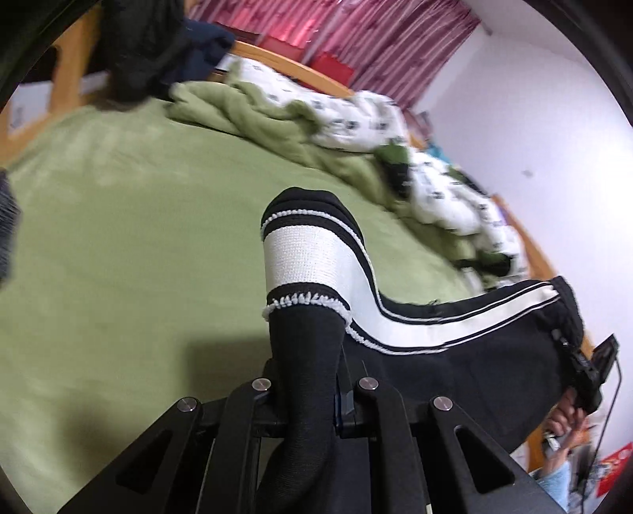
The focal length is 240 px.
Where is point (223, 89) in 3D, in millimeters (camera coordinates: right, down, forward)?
(-253, -494, 499)

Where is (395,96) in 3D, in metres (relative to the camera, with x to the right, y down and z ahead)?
(0.932, -2.010, 2.185)

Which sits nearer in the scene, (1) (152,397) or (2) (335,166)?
(1) (152,397)

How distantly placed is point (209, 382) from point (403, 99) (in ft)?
10.32

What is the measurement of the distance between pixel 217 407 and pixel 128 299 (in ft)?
0.66

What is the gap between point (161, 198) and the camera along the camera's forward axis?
0.991ft

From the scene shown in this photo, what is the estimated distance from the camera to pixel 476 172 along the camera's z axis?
1.77m

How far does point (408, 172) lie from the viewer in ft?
2.29

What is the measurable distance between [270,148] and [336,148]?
0.620ft

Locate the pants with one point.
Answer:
(455, 356)

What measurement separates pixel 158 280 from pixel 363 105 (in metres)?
0.70

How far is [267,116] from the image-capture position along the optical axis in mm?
548

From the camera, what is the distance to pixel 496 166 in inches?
63.07

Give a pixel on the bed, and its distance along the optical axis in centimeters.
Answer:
[119, 237], 22.6 centimeters

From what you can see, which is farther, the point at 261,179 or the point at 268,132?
the point at 268,132

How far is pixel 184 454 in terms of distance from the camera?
4.4 centimetres

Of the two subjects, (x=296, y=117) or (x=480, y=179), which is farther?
(x=480, y=179)

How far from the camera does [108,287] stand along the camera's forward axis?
0.19 metres

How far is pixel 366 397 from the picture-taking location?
2.85 inches
